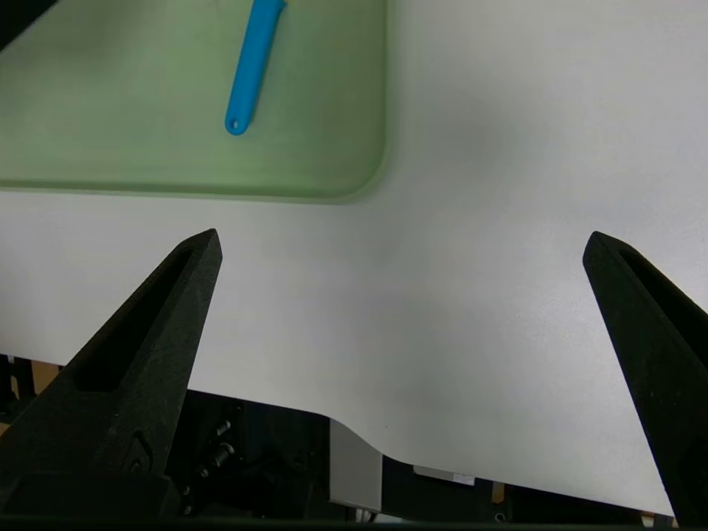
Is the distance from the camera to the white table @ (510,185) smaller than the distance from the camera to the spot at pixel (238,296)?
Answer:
yes
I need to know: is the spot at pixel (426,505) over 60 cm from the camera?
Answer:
no
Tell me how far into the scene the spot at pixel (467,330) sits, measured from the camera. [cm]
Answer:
approx. 27.5 cm
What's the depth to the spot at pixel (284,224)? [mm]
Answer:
approx. 298 mm
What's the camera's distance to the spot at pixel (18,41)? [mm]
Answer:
approx. 331 mm
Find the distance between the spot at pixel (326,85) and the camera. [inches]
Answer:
approx. 10.7 in
